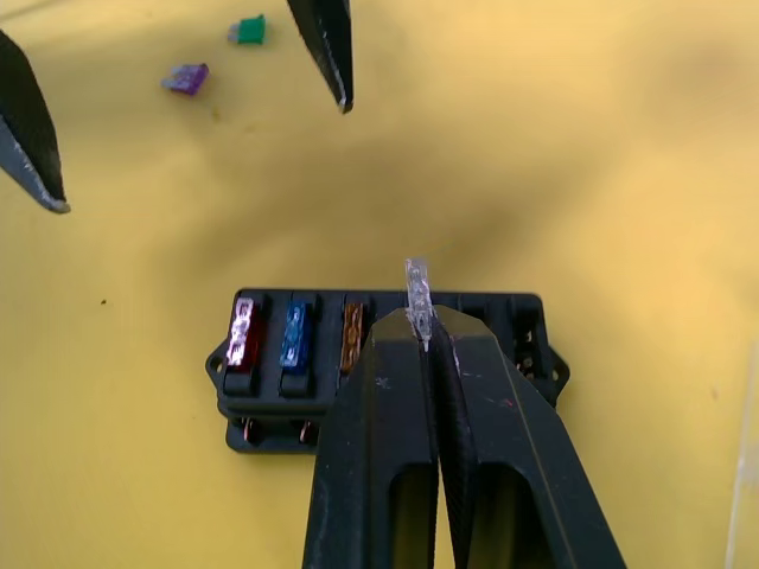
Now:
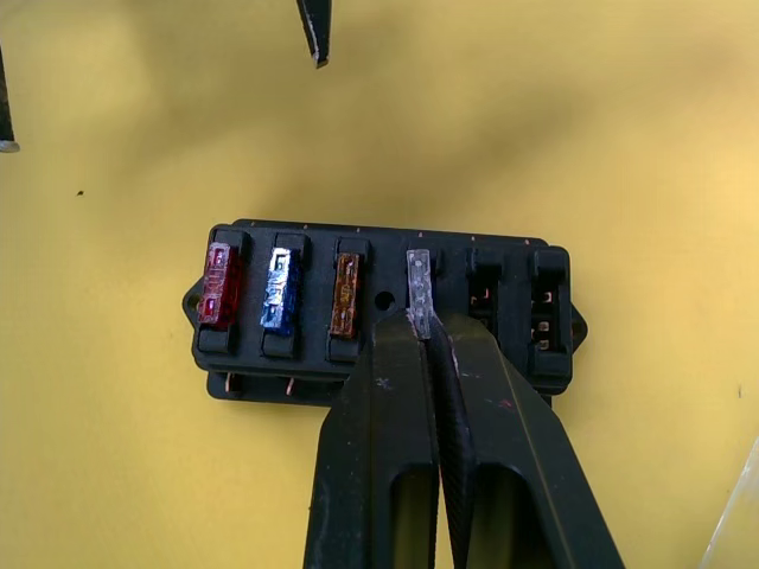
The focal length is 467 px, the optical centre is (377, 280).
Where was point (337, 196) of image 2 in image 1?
[330, 280]
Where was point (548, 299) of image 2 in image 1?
[528, 339]
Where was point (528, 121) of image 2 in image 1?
[484, 199]
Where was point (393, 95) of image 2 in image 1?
[367, 193]
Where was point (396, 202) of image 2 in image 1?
[383, 278]
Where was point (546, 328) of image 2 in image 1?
[529, 364]
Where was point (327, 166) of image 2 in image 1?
[319, 256]
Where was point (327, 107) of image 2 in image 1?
[313, 208]
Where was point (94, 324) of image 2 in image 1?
[113, 423]
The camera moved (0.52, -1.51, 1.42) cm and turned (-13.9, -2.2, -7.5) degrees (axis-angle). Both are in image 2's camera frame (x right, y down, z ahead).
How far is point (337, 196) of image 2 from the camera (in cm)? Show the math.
Same point in image 1: (330, 280)
Lens distortion: small
Corrected for the turn = (330, 280) rotated by (13.9, 2.2, 7.5) degrees = (355, 160)
Disparity in y = 160 - 196 = -36 px
Pixels from centre = 160 - 280 = -120 px
Depth = (focal length * move down - pixels from centre * move ahead) / disparity = (467 * (-1.51) - (-120) * 1.42) / (-36) = (-705.17 - (-170.4)) / (-36) = -534.77 / (-36) = 14.9 cm
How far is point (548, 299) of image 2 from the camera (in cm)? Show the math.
Same point in image 1: (528, 339)
Lens distortion: small
Corrected for the turn = (528, 339) rotated by (13.9, 2.2, 7.5) degrees = (545, 246)
Disparity in y = 246 - 299 = -53 px
Pixels from centre = 246 - 280 = -34 px
Depth = (focal length * move down - pixels from centre * move ahead) / disparity = (467 * (-1.51) - (-34) * 1.42) / (-53) = (-705.17 - (-48.28)) / (-53) = -656.89 / (-53) = 12.4 cm
